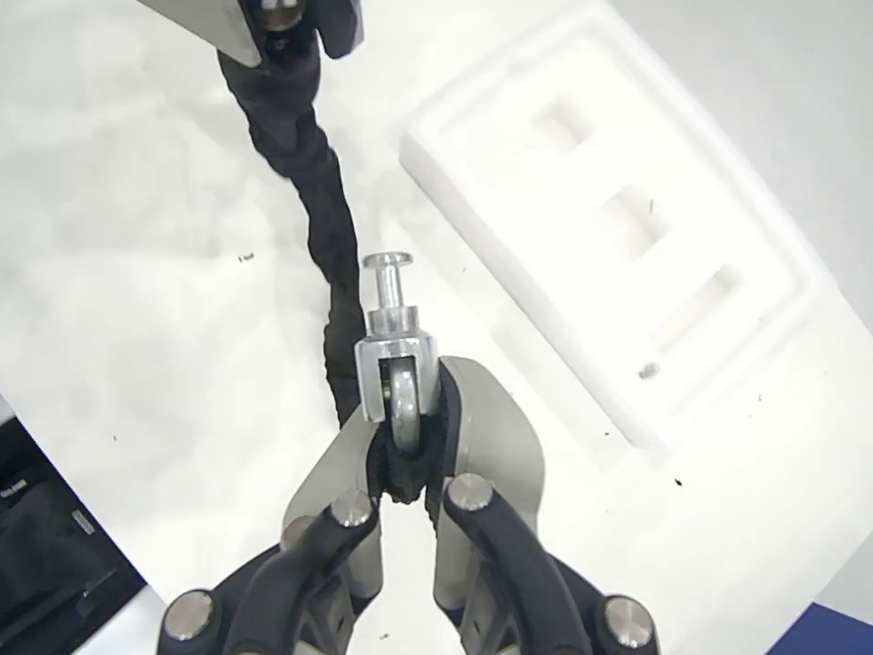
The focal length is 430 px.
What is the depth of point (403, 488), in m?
0.11
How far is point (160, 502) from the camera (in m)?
0.31
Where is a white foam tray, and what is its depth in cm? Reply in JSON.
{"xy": [571, 159], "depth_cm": 32.2}
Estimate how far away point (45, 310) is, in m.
0.32
